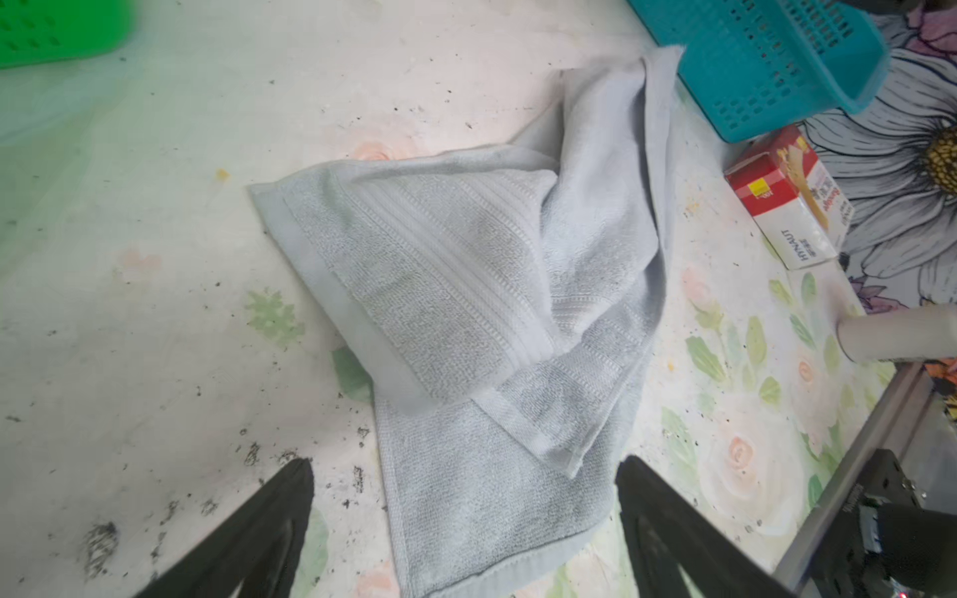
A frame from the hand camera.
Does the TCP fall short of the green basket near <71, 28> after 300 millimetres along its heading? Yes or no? No.
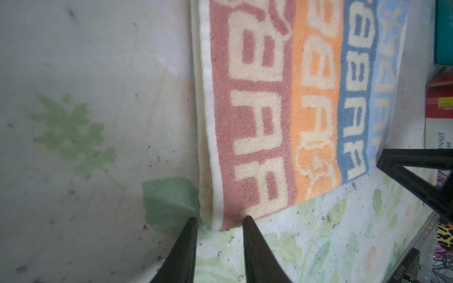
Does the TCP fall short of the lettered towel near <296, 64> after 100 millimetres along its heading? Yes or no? No.
